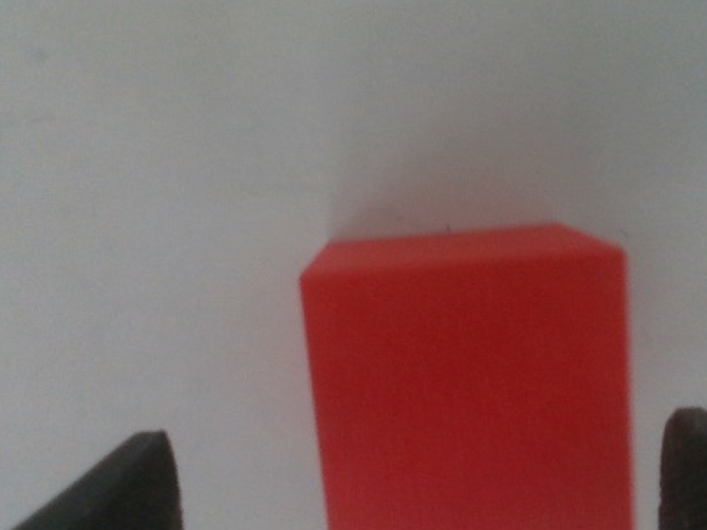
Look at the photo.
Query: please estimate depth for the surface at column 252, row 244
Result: 16.8 centimeters
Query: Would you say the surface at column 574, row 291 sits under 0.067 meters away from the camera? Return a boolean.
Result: false
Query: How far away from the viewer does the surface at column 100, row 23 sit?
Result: 16.2 centimeters
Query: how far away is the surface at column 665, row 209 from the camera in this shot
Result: 16.1 centimeters
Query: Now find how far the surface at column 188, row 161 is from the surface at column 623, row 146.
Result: 8.9 centimeters
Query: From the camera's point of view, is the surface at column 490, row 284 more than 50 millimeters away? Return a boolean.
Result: true
